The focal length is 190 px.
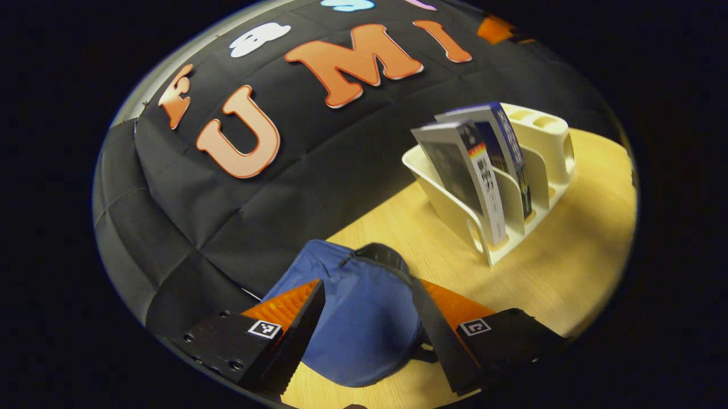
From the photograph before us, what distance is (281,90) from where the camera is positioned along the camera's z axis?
1.334 ft

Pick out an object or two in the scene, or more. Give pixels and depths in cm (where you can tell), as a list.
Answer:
- blue schoolbag [358,318]
- cream bookshelf [512,187]: 20.3 cm
- wooden table [569,267]

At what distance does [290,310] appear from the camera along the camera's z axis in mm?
93

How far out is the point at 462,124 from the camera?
0.174 metres

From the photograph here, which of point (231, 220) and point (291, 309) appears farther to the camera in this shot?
point (231, 220)

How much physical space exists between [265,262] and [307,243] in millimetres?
340

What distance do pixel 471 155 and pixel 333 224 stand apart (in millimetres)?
609

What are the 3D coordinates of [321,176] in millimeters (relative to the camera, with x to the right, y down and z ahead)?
(-143, -124, 605)

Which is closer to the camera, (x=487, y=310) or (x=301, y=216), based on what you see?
(x=487, y=310)

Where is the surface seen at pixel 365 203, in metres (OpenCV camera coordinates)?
(0.009, -0.022, 0.695)

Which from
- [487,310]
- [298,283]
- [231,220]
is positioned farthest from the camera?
[231,220]

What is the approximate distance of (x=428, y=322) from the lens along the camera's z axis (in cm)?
8.3

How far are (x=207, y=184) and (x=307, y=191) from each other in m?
0.425

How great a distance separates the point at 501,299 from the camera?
0.184 metres

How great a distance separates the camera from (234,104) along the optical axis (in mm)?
389

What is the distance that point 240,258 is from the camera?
23.69 inches

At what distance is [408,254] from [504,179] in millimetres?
281

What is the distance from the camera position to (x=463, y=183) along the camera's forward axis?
262mm
